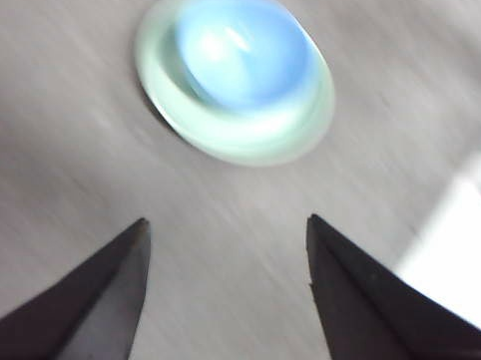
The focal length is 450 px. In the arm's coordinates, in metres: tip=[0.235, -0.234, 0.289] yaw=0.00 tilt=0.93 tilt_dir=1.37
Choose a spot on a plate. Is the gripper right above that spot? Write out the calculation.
Plate: at (242, 132)
Spot straight below the gripper: (139, 338)
Gap right in the image ≈ 0.083 m
Gap up in the image ≈ 0.188 m
Image right, in the arm's axes = (cos(yaw), sin(yaw)) = (cos(0.00), sin(0.00)) = (1.000, 0.000)
Image up, in the arm's axes = (-sin(yaw), cos(yaw)) = (0.000, 1.000)
Move = gap right × image right + gap up × image up = 0.083 × (1.000, 0.000) + 0.188 × (0.000, 1.000) = (0.083, 0.188) m
Target = tip + move = (0.235, -0.234) + (0.083, 0.188) = (0.318, -0.046) m
Length of the move = √(0.083² + 0.188²) = 0.206 m
Lined up (within 0.02 m)? 0.206 ≥ 0.02, so no
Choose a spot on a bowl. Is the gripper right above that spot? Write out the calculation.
Bowl: at (242, 54)
Spot straight below the gripper: (139, 338)
Gap right in the image ≈ 0.081 m
Gap up in the image ≈ 0.280 m
Image right, in the arm's axes = (cos(yaw), sin(yaw)) = (cos(0.00), sin(0.00)) = (1.000, 0.000)
Image up, in the arm's axes = (-sin(yaw), cos(yaw)) = (0.000, 1.000)
Move = gap right × image right + gap up × image up = 0.081 × (1.000, 0.000) + 0.280 × (0.000, 1.000) = (0.081, 0.280) m
Target = tip + move = (0.235, -0.234) + (0.081, 0.280) = (0.316, 0.046) m
Length of the move = √(0.081² + 0.280²) = 0.291 m
Lined up (within 0.02 m)? 0.291 ≥ 0.02, so no
